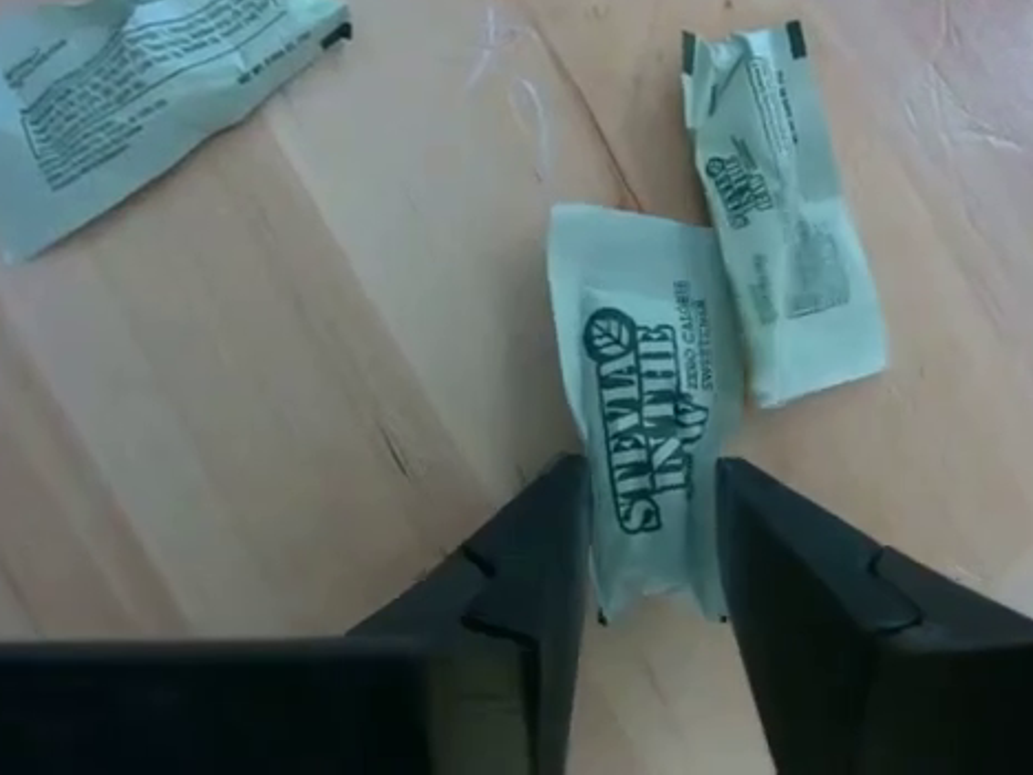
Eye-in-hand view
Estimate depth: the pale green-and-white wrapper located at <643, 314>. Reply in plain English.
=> From the lens, the pale green-and-white wrapper located at <643, 314> is about 10.7 cm away.
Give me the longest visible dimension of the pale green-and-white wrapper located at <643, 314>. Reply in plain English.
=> Taking its longest dimension, the pale green-and-white wrapper located at <643, 314> measures about 5.6 cm.
